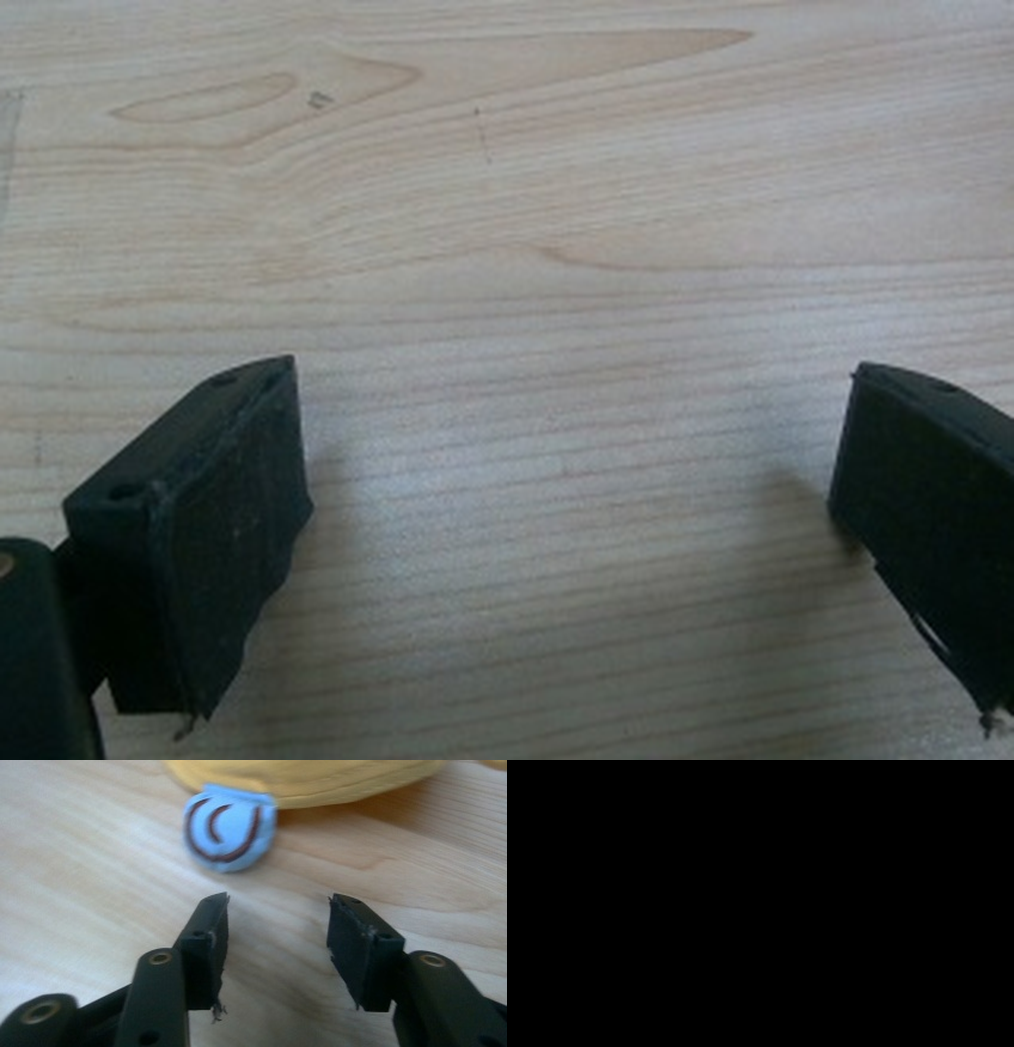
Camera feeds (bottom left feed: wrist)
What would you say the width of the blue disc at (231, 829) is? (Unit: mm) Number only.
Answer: 41
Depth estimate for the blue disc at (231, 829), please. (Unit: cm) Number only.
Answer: 11
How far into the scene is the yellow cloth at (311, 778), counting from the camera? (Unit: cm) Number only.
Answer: 9
